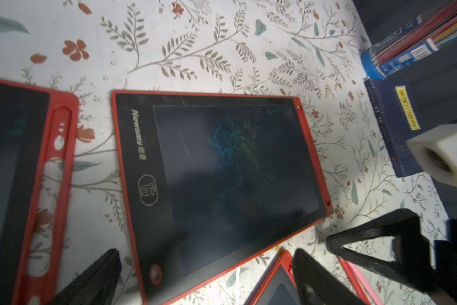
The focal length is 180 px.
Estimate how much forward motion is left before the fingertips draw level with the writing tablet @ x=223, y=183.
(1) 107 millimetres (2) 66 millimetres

2

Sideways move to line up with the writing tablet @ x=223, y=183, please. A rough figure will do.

16 millimetres right

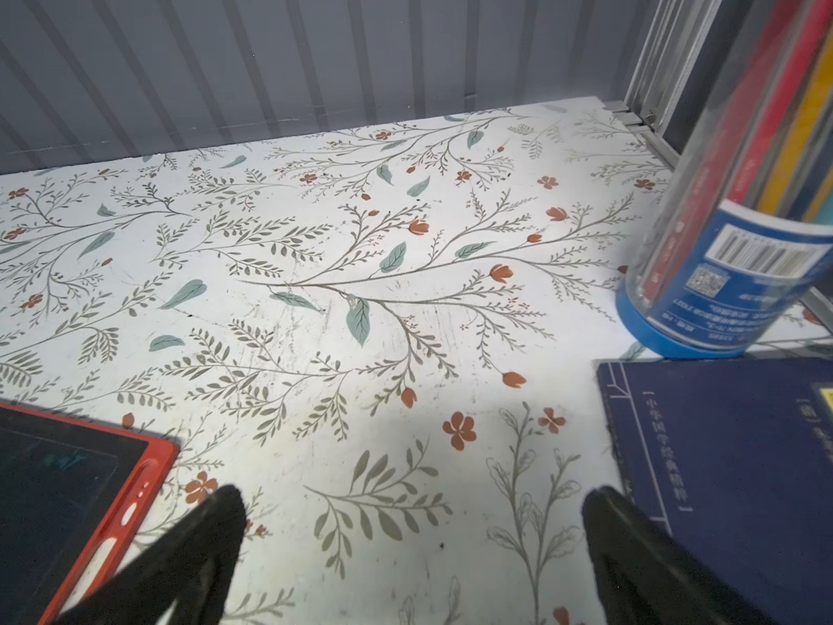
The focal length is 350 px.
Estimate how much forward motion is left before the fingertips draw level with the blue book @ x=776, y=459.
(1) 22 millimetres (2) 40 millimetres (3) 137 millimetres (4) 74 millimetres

2

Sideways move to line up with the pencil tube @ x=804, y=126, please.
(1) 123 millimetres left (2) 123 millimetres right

2

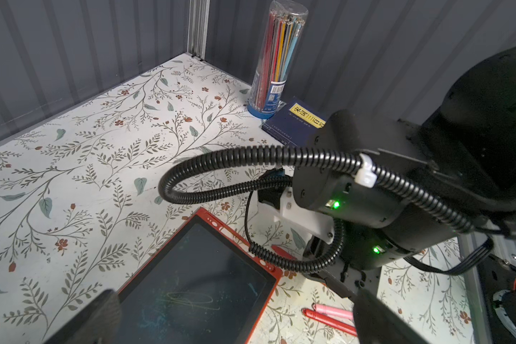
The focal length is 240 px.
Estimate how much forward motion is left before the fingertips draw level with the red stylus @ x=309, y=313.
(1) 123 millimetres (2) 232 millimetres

1

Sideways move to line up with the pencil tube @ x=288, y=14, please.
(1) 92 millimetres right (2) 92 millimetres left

1

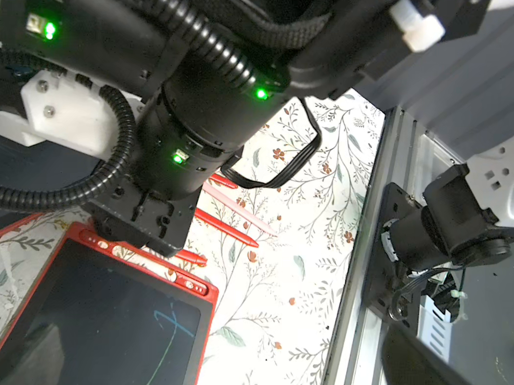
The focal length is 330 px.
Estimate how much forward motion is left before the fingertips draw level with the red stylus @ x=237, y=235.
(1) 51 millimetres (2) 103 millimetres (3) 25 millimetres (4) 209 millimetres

4

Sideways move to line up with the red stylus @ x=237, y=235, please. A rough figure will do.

19 millimetres right

